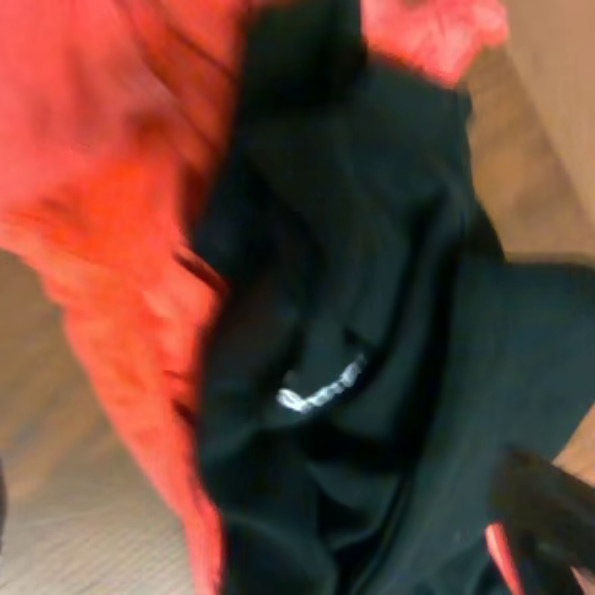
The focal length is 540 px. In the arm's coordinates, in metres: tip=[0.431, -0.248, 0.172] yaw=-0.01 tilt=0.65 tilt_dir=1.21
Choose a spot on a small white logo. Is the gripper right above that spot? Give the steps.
Small white logo: at (290, 399)
Spot straight below the gripper: (155, 428)
Gap right in the image ≈ 0.043 m
Gap up in the image ≈ 0.014 m
Image right, in the arm's axes = (cos(yaw), sin(yaw)) = (cos(-0.01), sin(-0.01)) = (1.000, -0.010)
Image up, in the arm's axes = (-sin(yaw), cos(yaw)) = (0.010, 1.000)
Move = gap right * image right + gap up * image up = 0.043 * (1.000, -0.010) + 0.014 * (0.010, 1.000) = (0.043, 0.014) m
Goal = tip + move = (0.431, -0.248) + (0.043, 0.014) = (0.474, -0.234) m
Length of the move = sqrt(0.043^2 + 0.014^2) = 0.045 m
Lined up (within 0.02 m)? 0.045 >= 0.02, so no
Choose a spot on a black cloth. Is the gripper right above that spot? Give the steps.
Black cloth: at (407, 354)
Spot straight below the gripper: (155, 428)
Gap right in the image ≈ 0.088 m
Gap up in the image ≈ 0.032 m
Image right, in the arm's axes = (cos(yaw), sin(yaw)) = (cos(-0.01), sin(-0.01)) = (1.000, -0.010)
Image up, in the arm's axes = (-sin(yaw), cos(yaw)) = (0.010, 1.000)
Move = gap right * image right + gap up * image up = 0.088 * (1.000, -0.010) + 0.032 * (0.010, 1.000) = (0.088, 0.031) m
Goal = tip + move = (0.431, -0.248) + (0.088, 0.031) = (0.519, -0.217) m
Length of the move = sqrt(0.088^2 + 0.031^2) = 0.093 m
Lined up (within 0.02 m)? 0.093 >= 0.02, so no
